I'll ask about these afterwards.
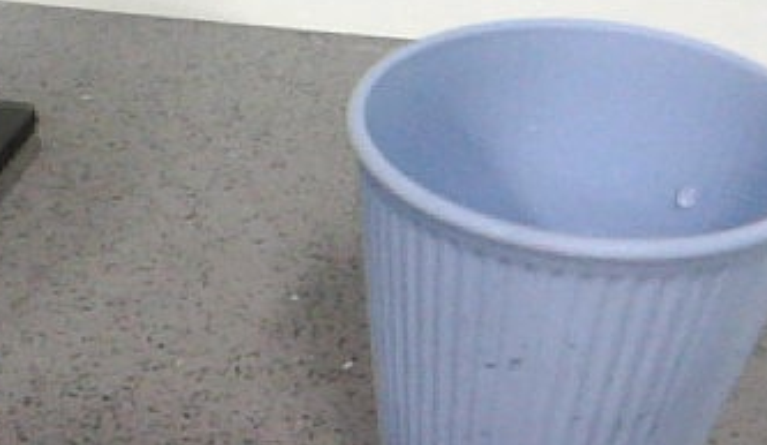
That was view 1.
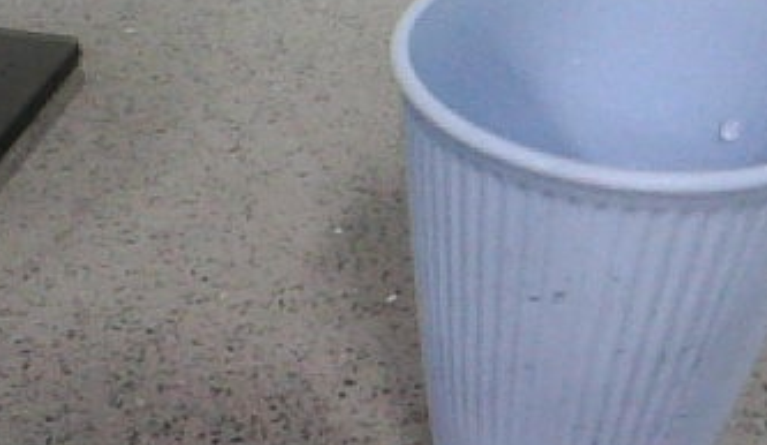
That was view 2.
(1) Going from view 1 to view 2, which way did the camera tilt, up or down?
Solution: down
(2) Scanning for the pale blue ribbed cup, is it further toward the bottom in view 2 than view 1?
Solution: no
